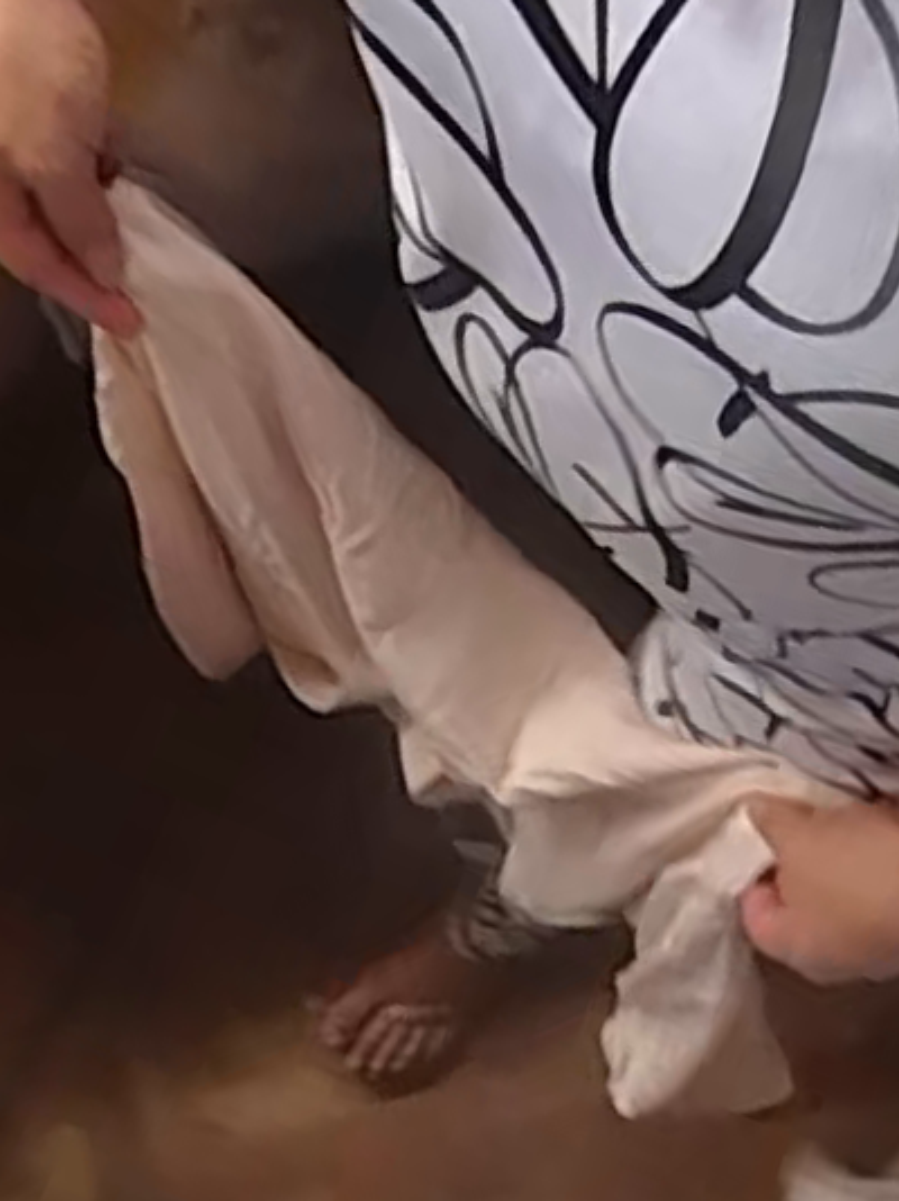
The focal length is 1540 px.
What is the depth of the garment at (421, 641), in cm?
70.6
